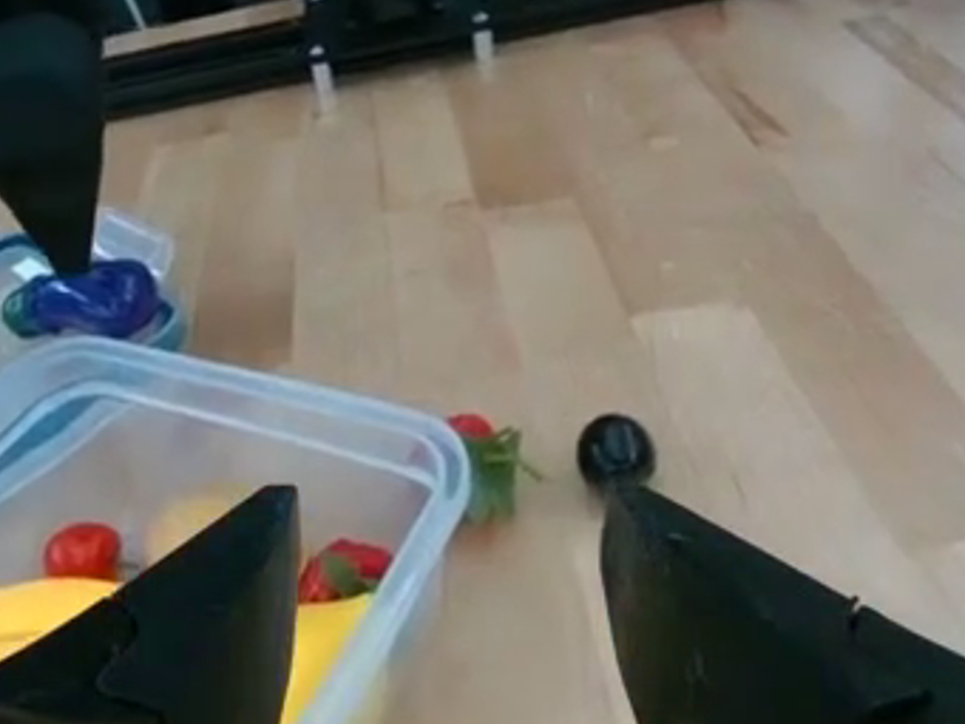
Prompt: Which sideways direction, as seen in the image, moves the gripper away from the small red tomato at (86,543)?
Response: right

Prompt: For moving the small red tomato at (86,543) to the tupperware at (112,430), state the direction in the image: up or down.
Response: up

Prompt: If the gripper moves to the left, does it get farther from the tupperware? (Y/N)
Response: N.

